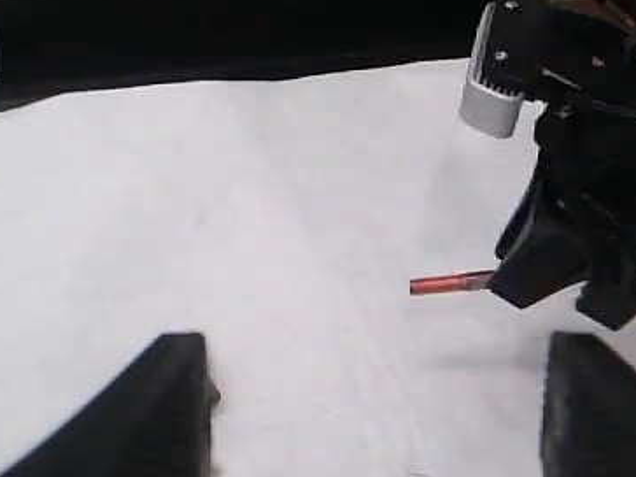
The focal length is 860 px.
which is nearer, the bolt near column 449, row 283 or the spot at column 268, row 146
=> bolt near column 449, row 283
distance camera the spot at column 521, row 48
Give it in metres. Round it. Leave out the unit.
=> 0.34
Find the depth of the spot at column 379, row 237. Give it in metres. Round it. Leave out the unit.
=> 0.55
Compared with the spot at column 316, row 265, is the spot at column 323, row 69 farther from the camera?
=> yes
